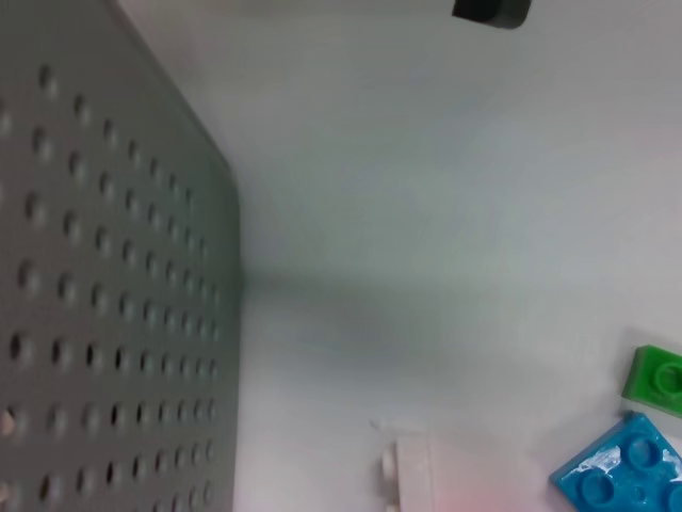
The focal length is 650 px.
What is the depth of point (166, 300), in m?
0.144
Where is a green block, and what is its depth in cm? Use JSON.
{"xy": [654, 381], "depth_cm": 18.0}
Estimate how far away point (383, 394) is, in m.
0.199
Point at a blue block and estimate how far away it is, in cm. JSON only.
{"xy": [629, 469], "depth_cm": 17.7}
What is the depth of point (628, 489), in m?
0.176
